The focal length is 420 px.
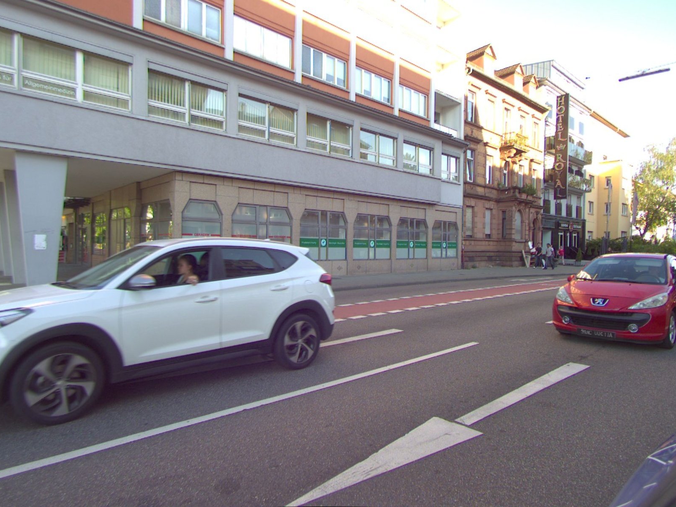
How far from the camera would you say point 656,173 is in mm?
49049

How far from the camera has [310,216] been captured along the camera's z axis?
781 inches

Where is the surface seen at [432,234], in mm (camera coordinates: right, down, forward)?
(5726, -1109, 25602)

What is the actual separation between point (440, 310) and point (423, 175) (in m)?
14.9

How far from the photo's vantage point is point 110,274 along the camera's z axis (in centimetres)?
526

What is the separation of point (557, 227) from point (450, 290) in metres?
28.5

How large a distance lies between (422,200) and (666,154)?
37504 millimetres

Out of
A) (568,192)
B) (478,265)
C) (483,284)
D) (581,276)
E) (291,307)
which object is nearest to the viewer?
(291,307)

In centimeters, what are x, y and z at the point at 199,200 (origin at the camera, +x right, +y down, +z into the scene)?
(-519, -189, 1550)

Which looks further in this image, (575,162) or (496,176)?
(575,162)

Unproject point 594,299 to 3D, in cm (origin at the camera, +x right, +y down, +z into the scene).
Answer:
(423, 73, 710)

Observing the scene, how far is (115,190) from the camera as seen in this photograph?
19.7 m

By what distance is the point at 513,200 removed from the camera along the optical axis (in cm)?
3078

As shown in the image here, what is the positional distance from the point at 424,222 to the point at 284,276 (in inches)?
838

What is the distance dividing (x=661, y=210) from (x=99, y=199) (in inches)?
2141

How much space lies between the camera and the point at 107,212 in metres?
20.6

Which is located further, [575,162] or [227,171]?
[575,162]

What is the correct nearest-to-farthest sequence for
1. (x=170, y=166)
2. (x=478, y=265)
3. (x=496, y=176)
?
(x=170, y=166), (x=478, y=265), (x=496, y=176)

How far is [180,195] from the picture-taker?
1487 cm

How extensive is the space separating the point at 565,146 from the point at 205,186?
31794 mm

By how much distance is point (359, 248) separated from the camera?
21468mm

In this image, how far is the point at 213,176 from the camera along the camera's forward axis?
619 inches

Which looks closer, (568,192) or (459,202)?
(459,202)
